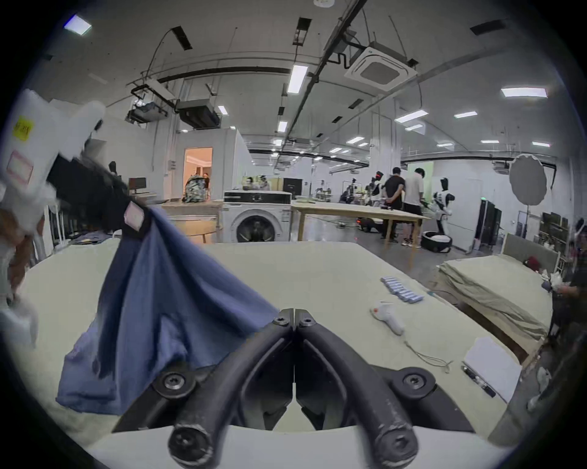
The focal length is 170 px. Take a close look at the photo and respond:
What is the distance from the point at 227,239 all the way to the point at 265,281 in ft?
3.297

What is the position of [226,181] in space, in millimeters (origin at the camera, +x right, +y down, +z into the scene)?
(-2396, -1892, 5765)

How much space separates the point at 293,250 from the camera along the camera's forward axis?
0.914 metres

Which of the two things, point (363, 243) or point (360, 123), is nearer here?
point (363, 243)

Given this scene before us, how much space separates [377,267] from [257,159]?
820.8 cm

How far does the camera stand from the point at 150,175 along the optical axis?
438.8 cm

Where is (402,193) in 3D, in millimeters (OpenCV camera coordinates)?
(2180, -815, 2978)

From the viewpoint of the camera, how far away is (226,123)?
23.264 feet

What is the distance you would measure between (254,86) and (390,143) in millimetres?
5775

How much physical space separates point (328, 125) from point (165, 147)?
25.298 ft

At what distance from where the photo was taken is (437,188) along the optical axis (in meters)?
3.000

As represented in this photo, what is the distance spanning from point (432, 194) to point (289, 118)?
769.8 centimetres

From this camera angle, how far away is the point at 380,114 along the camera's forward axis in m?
5.101

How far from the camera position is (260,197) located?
4.605 feet

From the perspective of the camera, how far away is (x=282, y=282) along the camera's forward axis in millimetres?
588

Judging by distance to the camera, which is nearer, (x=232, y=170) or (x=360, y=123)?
(x=232, y=170)

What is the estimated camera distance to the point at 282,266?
2.339 ft

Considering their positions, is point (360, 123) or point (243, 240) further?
point (360, 123)

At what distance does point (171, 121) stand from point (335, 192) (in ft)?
24.225

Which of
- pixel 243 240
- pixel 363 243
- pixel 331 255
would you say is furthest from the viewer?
pixel 363 243

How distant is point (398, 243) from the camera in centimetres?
319.6

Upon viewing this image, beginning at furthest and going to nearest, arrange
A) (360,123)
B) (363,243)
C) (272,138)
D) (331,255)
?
(272,138), (360,123), (363,243), (331,255)

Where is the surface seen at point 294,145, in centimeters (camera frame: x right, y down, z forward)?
(6.9, -435.1, 781.4)
